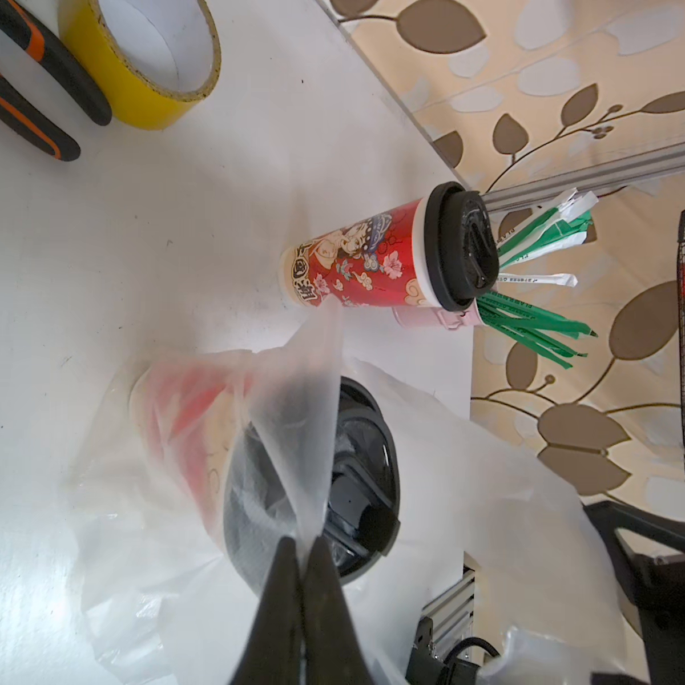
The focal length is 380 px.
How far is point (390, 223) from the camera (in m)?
0.29
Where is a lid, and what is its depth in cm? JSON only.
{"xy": [459, 246], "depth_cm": 27.2}
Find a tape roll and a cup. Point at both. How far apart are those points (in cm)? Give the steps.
Tape roll: at (154, 63), depth: about 28.2 cm
Cup: at (417, 255), depth: about 27.6 cm
Offset in the image plane: about 23.5 cm
Depth offset = 28.2 - 27.6 = 0.6 cm
Distance = sqrt(offset in the image plane^2 + depth offset^2) = sqrt(23.5^2 + 0.6^2) = 23.5 cm
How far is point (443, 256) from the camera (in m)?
0.28
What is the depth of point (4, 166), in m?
0.22
